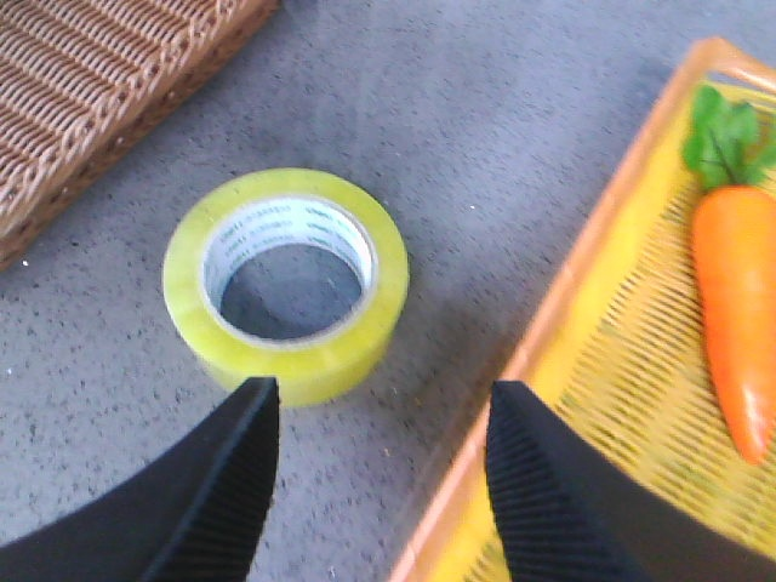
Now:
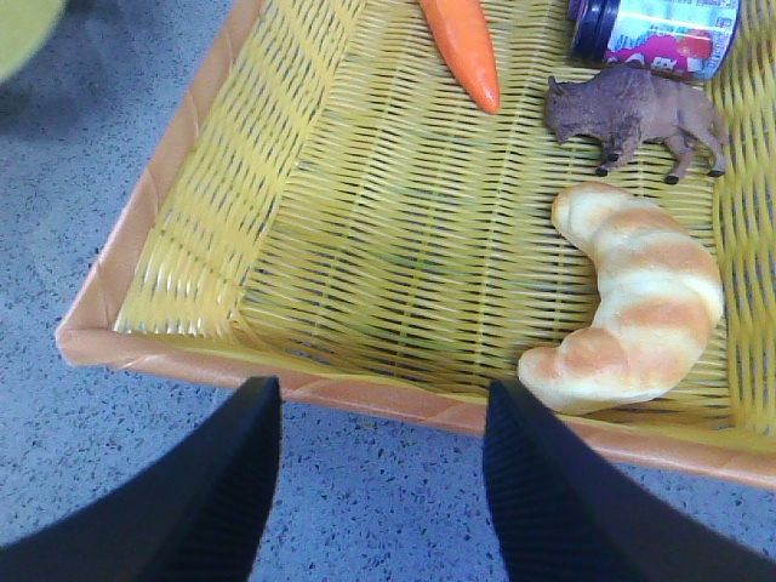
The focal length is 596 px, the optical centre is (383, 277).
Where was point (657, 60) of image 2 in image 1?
out of view
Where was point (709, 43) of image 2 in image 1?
out of view
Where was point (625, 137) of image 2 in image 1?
out of view
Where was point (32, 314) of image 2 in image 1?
hidden
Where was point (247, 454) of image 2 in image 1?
on the gripper
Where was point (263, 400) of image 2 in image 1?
on the gripper
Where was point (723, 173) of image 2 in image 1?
out of view
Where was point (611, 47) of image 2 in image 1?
out of view
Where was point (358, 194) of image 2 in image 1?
hidden
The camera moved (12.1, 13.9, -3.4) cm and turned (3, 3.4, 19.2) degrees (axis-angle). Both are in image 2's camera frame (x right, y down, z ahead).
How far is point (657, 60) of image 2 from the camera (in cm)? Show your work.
In image 1: out of view, so can't triangulate
Depth by eye ≈ 32.5 cm
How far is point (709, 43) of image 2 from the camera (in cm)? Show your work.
In image 1: out of view, so can't triangulate
Depth by eye ≈ 31.3 cm
